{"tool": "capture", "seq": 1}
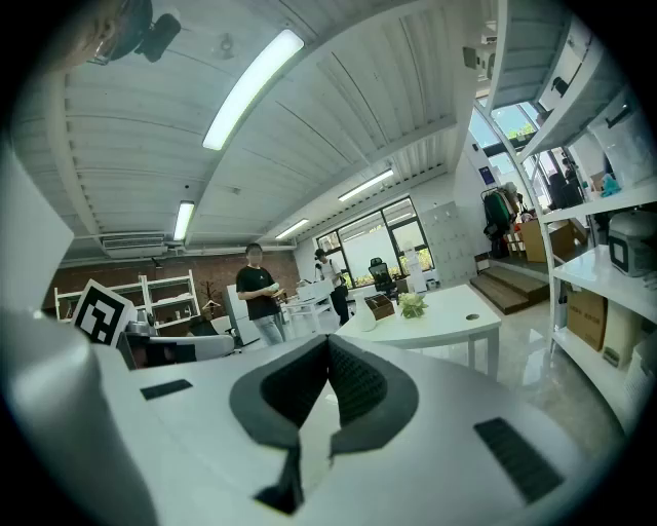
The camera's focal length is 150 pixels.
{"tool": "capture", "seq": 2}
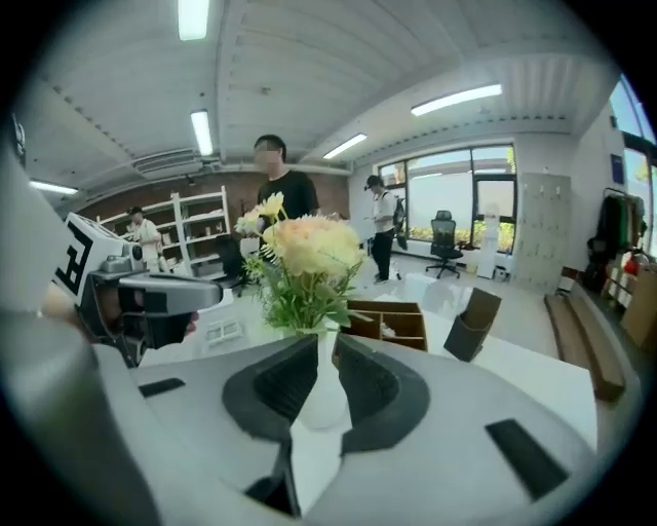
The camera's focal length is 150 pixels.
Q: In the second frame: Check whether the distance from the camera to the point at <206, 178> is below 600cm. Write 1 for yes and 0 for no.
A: 1
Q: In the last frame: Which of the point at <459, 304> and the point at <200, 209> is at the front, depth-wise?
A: Pretty sure it's the point at <459, 304>.
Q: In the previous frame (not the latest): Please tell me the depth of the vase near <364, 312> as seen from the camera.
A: Maybe 76cm.
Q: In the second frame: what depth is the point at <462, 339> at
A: It's about 27cm away.
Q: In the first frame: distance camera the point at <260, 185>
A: The point at <260, 185> sits about 237cm away.
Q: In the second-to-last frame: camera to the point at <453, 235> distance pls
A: It's roughly 287cm from the lens.
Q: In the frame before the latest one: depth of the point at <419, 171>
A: It's roughly 325cm from the lens.
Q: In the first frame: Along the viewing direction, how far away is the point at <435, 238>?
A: 309cm or so.
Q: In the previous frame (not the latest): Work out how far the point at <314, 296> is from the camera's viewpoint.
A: Approximately 262cm.
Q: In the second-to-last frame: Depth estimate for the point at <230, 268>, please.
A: 389cm.
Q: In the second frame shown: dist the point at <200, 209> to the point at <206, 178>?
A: About 74cm apart.
